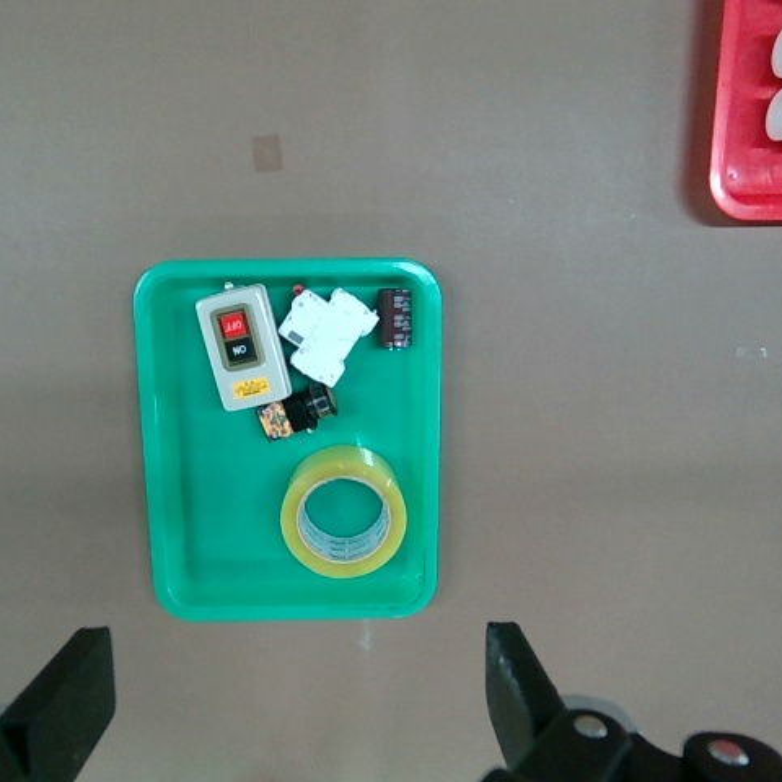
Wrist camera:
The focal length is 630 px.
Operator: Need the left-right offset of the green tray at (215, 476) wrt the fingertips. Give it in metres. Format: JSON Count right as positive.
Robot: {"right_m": -0.110}
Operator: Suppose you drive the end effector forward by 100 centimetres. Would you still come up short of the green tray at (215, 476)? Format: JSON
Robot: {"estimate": false}
